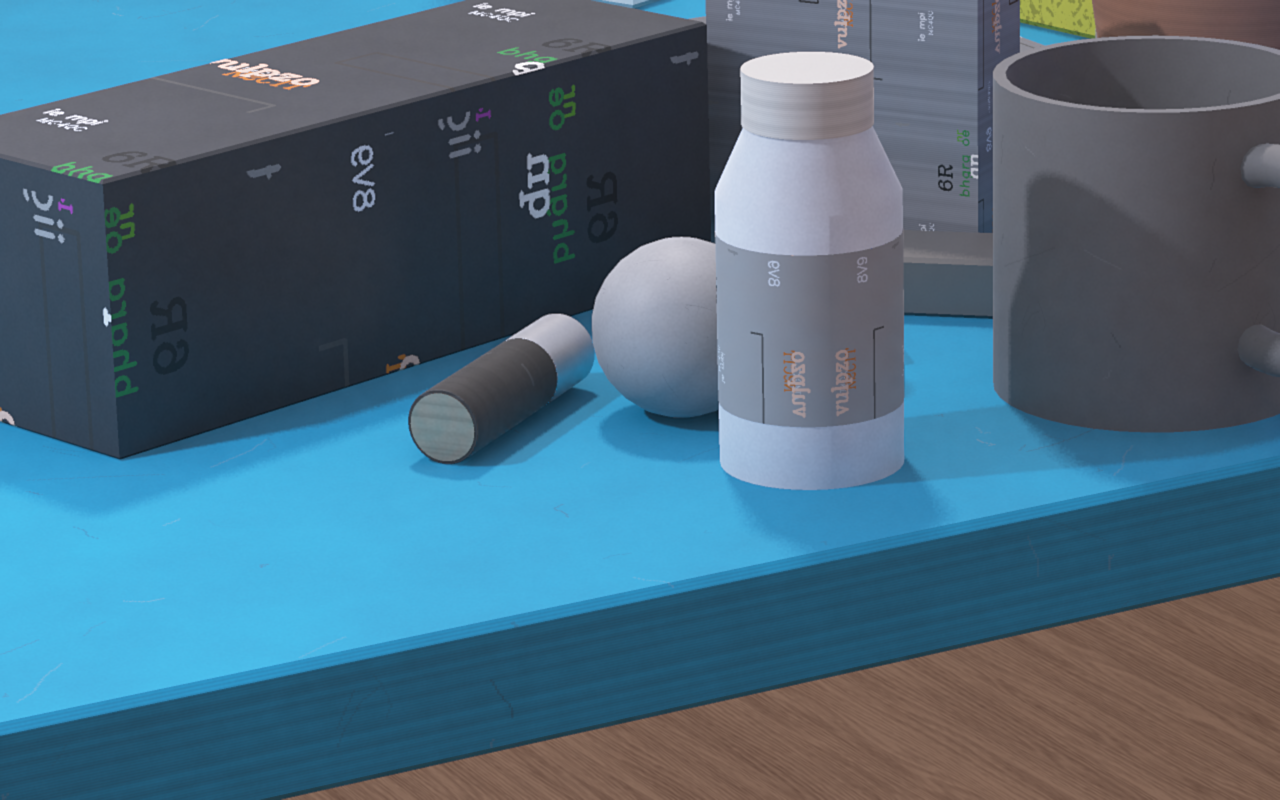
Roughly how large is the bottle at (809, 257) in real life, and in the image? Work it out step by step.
True span ≈ 9.9 cm
Opposite edges: (809, 52), (809, 489)
Span in pixels = 489 - 52 = 437 px
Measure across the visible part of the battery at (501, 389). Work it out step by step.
True span ≈ 1.8 cm
Opposite edges: (480, 357), (522, 420)
Span in pixels = √((522 - 480)² + (420 - 357)²) = 76 px
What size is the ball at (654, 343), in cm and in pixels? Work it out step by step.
True span ≈ 4.0 cm
Opposite edges: (652, 243), (656, 413)
Span in pixels = √((656 - 652)² + (413 - 243)²) = 170 px
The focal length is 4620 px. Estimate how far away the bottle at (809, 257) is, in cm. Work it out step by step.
Depth = focal length × true span / span in pixels = 4620 × 9.9 / 437 = 104.7 cm
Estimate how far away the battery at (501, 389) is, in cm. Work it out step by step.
Depth = focal length × true span / span in pixels = 4620 × 1.8 / 76 = 109.4 cm
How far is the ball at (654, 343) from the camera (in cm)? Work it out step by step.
Depth = focal length × true span / span in pixels = 4620 × 4.0 / 170 = 108.7 cm
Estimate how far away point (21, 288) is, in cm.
109.4
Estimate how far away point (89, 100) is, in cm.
113.6
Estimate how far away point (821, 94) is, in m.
1.030
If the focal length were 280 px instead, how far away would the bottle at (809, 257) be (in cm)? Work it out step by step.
Depth = focal length × true span / span in pixels = 280 × 9.9 / 437 = 6.3 cm
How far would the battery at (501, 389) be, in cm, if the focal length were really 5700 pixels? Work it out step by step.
Depth = focal length × true span / span in pixels = 5700 × 1.8 / 76 = 135.0 cm
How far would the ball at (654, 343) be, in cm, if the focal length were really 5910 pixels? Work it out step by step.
Depth = focal length × true span / span in pixels = 5910 × 4.0 / 170 = 139.1 cm
